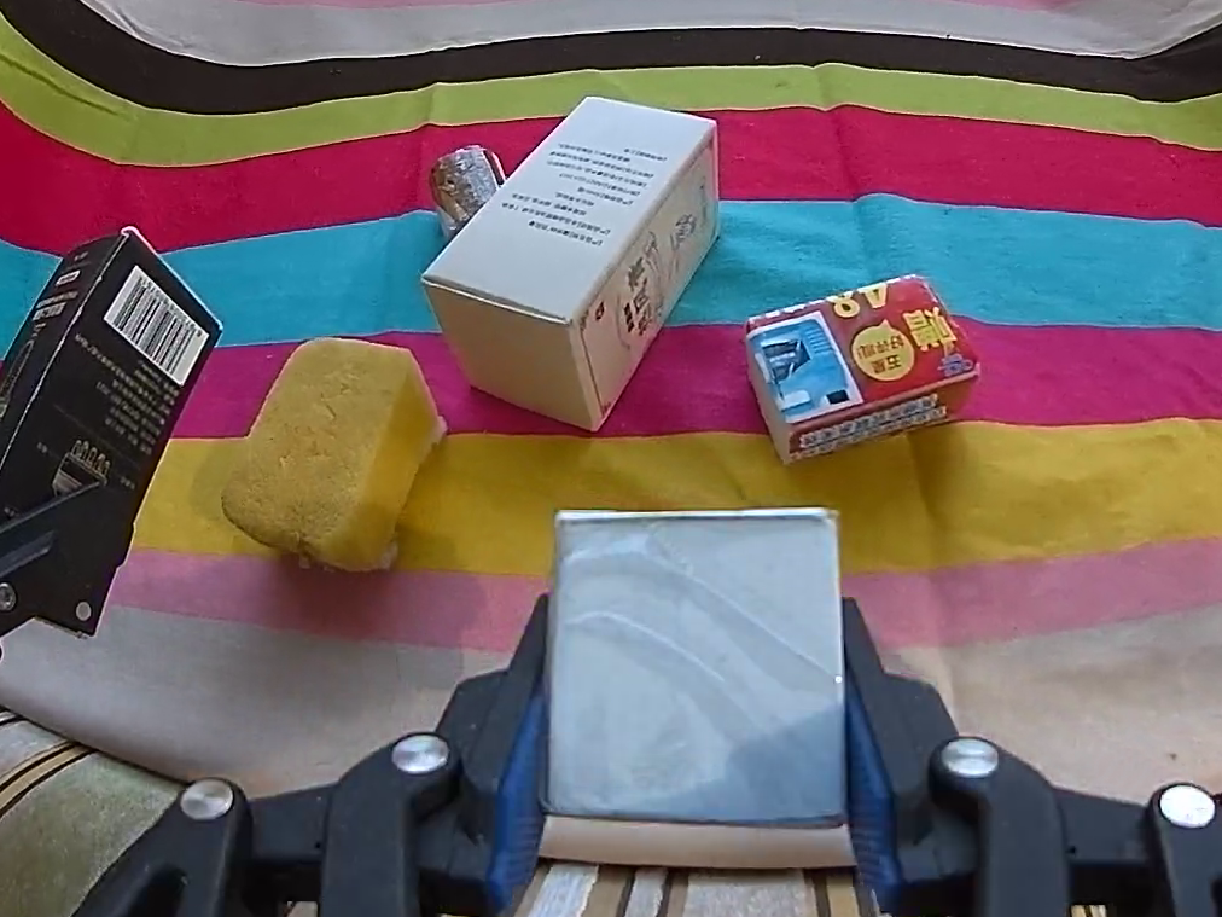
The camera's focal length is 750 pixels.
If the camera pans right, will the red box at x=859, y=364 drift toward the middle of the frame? yes
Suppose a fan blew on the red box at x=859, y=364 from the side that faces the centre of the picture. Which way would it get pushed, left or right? right
